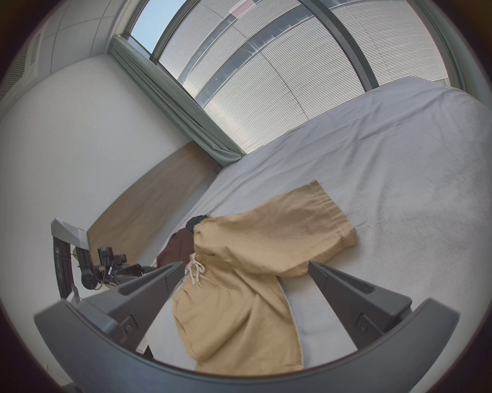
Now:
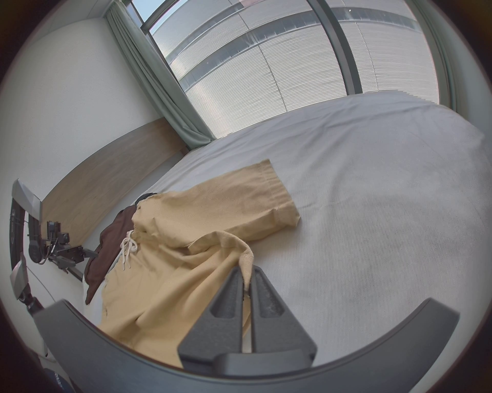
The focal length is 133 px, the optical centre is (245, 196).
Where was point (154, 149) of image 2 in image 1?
[189, 171]
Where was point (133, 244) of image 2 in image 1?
[199, 266]
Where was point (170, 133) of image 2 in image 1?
[201, 155]
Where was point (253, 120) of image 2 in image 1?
[278, 130]
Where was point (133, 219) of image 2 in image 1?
[196, 244]
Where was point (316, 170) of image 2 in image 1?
[361, 190]
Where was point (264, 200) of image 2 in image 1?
[325, 222]
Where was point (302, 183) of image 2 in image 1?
[353, 204]
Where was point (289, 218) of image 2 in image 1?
[354, 240]
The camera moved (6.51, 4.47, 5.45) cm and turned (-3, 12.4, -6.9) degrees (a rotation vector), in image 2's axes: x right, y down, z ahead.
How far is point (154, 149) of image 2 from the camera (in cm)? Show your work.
In image 1: (189, 171)
Lens distortion: too large to triangulate
Depth by eye ≈ 100.2 cm
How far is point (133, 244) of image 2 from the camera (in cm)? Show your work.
In image 1: (199, 266)
Lens distortion: too large to triangulate
Depth by eye ≈ 28.9 cm
